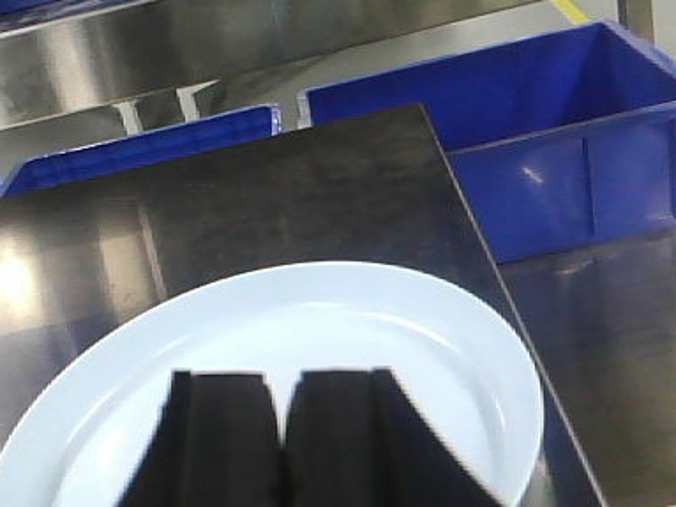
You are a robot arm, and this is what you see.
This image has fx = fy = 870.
1. camera to the point at (616, 205) distance pls
(in inches)
Estimated at 42.4 inches.
2. depth from camera for the point at (565, 348)
(in inches)
It's about 37.9 inches away.
3. In the actual world, the point at (311, 45) is how far from the point at (616, 205), in inches?
The distance is about 25.3 inches.
4. How much distance lies between the point at (616, 279) and the point at (309, 225), point to point, in inches?
I get 26.9 inches.
5. What's the camera's distance to the point at (544, 159), in inches?
Around 41.0 inches.
6. How far is the point at (32, 453) from me, looking through this camera, in inches?
Close to 12.6 inches.
7. Which is further off, the point at (616, 279) or the point at (309, 225)?
It's the point at (616, 279).
8. how far is the point at (32, 453) from the point at (544, 159) in real life
(in inches)
It's about 32.5 inches.
